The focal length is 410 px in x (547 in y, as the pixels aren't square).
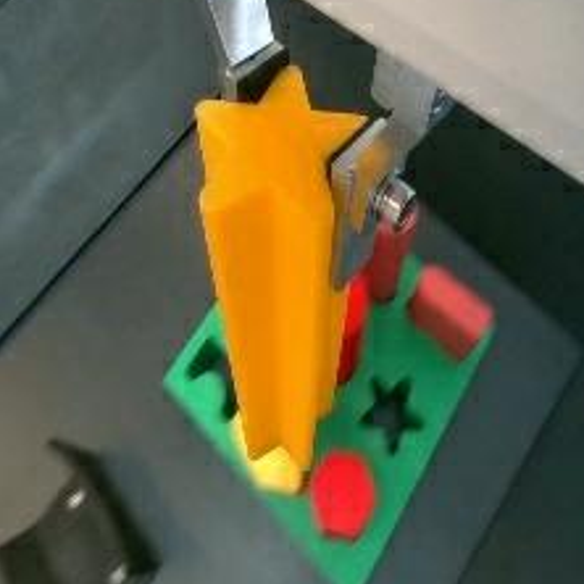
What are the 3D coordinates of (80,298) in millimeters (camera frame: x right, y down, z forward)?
(-260, 6, 495)

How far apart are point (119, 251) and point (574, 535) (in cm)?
51.4

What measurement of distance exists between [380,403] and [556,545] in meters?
0.16

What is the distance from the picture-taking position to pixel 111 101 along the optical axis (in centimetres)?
51.0

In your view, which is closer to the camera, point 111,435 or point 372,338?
point 372,338

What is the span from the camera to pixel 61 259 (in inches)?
19.69

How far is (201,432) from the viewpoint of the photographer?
0.43 metres

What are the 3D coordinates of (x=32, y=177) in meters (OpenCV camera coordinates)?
(-0.309, -0.103, 0.479)

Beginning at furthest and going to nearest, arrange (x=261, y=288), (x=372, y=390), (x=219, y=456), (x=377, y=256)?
(x=219, y=456), (x=372, y=390), (x=377, y=256), (x=261, y=288)

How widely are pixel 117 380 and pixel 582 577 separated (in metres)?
0.45

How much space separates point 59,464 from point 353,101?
1.496 feet

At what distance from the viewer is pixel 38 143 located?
1.572ft

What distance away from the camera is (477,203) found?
17.20 inches

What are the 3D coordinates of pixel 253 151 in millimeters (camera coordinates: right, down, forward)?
(-12, -34, 131)

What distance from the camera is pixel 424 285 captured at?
35.7 centimetres

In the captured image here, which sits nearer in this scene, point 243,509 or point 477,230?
point 243,509

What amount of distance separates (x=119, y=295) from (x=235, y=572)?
0.27 metres

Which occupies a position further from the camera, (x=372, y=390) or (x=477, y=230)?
(x=477, y=230)

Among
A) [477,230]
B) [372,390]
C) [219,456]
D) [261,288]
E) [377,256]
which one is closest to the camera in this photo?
[261,288]

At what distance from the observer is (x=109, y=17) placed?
1.645 feet

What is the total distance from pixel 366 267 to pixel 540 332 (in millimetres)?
214

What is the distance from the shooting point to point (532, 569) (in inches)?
13.30

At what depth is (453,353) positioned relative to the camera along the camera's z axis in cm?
37.9
